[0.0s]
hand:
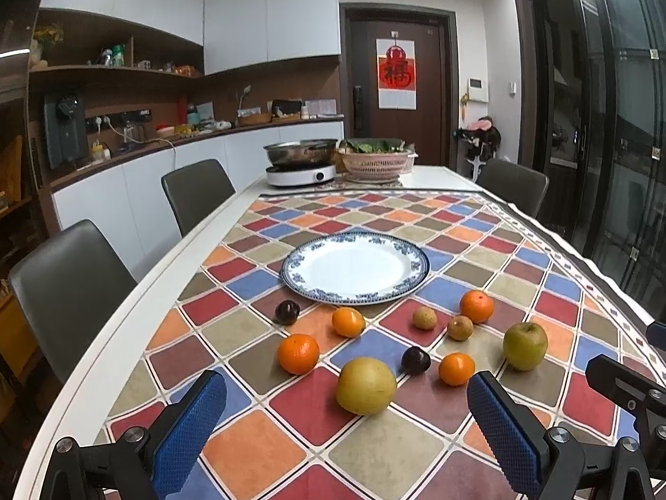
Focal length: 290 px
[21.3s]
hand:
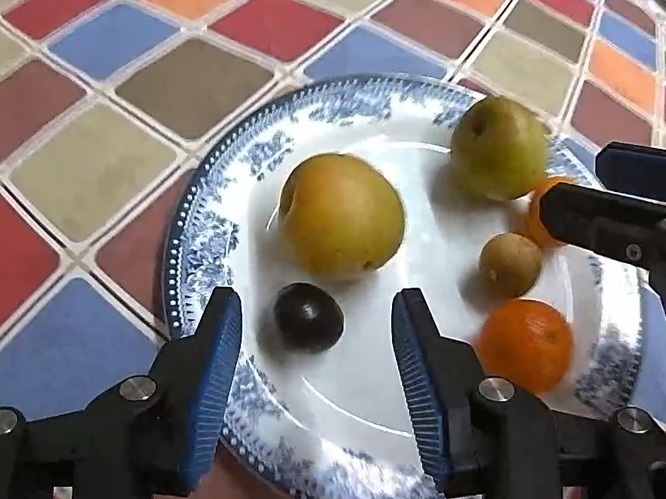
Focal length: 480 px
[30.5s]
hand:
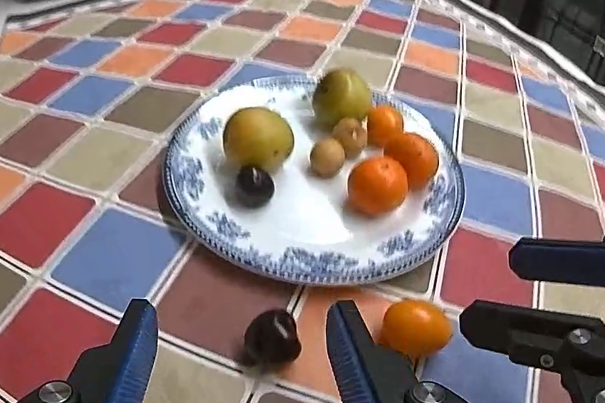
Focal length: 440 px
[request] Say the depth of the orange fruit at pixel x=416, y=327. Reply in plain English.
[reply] The camera sees the orange fruit at pixel x=416, y=327 at a depth of 19.9 centimetres.
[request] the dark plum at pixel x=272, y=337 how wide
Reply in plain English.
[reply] The span of the dark plum at pixel x=272, y=337 from edge to edge is 2.8 centimetres.
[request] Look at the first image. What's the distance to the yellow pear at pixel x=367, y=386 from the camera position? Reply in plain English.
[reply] Relative to the camera, the yellow pear at pixel x=367, y=386 sits at a depth of 21.1 centimetres.
